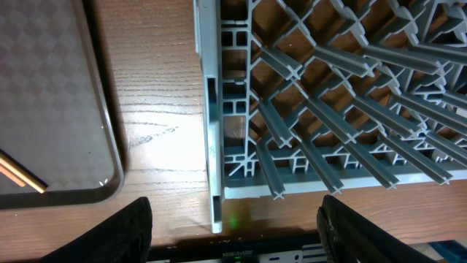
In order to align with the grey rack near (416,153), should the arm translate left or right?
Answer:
Right.
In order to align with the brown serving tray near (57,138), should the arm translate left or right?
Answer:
Left.
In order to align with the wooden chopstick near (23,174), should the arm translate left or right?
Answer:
Left.
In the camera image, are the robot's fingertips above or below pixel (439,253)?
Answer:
Above.
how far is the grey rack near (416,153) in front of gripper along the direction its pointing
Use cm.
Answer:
14.9 cm.
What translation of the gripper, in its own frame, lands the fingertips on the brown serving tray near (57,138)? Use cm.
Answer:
Left 19.1 cm, then down 4.3 cm, then forward 15.6 cm.
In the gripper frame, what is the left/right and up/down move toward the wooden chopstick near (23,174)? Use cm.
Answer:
Left 23.8 cm, then down 8.5 cm.
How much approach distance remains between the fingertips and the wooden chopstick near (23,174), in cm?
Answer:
14.9 cm.
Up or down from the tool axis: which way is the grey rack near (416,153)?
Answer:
Down.
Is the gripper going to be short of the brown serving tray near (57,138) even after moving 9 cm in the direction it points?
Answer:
Yes.
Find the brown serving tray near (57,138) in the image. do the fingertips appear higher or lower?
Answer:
Lower.
